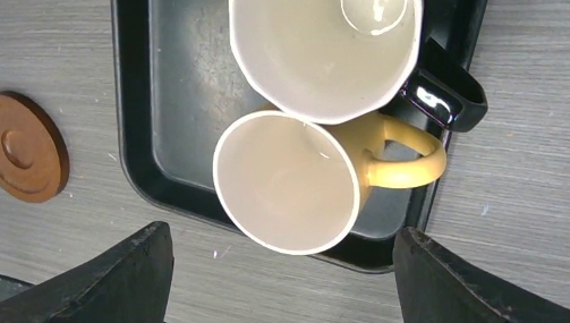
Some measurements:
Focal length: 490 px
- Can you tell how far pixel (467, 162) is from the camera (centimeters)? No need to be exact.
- 31 centimeters.
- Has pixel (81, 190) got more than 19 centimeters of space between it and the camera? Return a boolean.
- True
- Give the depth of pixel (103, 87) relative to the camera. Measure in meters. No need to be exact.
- 0.41 meters.
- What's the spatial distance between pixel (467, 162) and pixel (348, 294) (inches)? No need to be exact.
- 6 inches.
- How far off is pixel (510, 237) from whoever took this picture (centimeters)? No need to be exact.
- 32 centimeters.
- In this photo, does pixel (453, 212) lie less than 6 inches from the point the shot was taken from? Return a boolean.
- False
